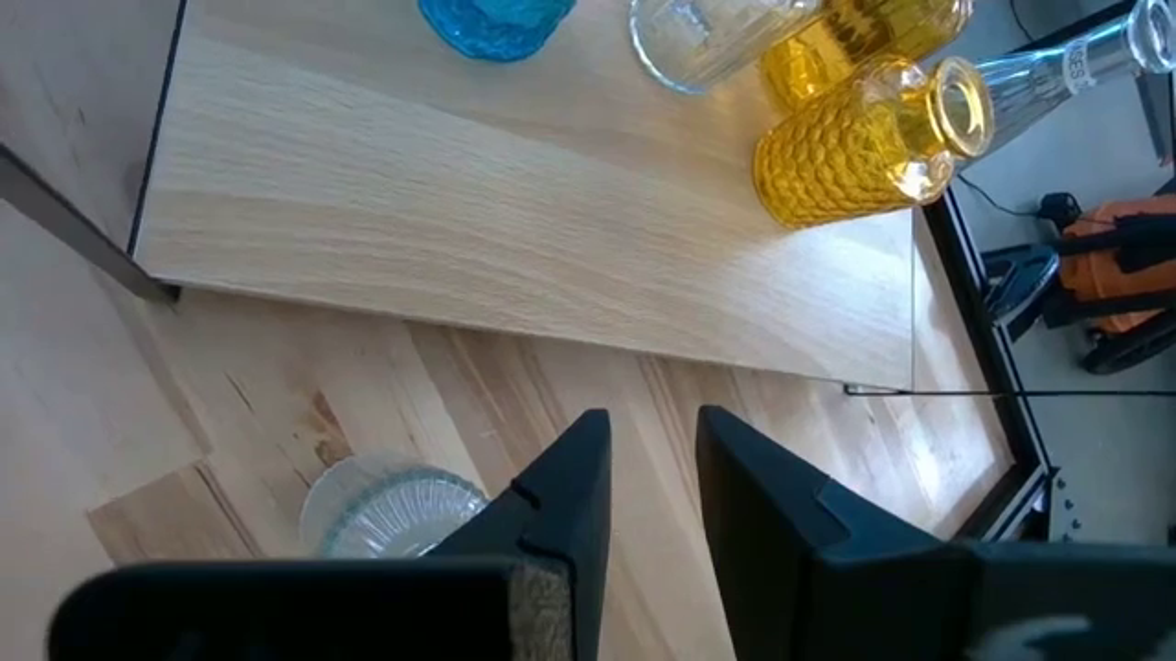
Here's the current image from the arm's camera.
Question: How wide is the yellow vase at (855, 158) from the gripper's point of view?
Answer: roughly 6.3 centimeters

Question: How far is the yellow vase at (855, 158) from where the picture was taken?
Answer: It's about 27.2 centimeters away.

